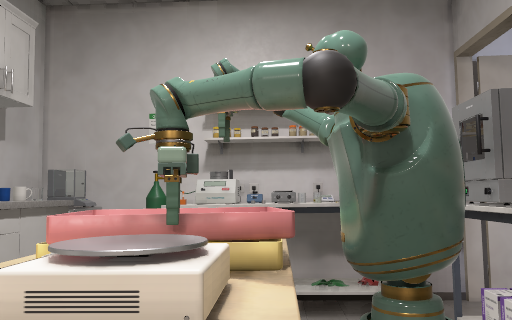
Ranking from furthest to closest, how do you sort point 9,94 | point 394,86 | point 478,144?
point 9,94, point 478,144, point 394,86

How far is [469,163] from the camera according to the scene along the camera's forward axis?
244.9 centimetres

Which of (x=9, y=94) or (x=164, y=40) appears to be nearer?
(x=9, y=94)

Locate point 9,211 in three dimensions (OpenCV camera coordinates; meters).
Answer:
(-1.452, 0.303, 2.607)

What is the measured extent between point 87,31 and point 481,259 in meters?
4.088

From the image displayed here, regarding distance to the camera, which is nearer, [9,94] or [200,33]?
[9,94]

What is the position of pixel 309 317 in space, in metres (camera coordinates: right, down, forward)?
(0.404, 1.190, 3.342)

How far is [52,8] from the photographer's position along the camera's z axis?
4205 millimetres

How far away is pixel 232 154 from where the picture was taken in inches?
157.96

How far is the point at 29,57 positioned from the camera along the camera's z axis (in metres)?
3.317

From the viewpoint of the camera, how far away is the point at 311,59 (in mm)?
644

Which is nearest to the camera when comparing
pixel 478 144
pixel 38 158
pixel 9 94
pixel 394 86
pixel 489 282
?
pixel 394 86

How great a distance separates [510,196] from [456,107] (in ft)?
2.217

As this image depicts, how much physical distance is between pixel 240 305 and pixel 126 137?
1.228 feet

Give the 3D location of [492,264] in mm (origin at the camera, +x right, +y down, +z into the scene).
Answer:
(1986, 878, 3716)

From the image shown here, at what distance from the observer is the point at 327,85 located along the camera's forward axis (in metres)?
0.628

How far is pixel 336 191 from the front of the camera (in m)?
3.940

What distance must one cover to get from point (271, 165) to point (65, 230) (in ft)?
10.696

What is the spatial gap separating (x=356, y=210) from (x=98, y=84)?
11.859 ft

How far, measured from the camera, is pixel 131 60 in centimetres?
412.7

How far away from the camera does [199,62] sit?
4094mm

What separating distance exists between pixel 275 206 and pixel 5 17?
7.567ft

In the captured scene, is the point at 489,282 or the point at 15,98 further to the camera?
the point at 489,282
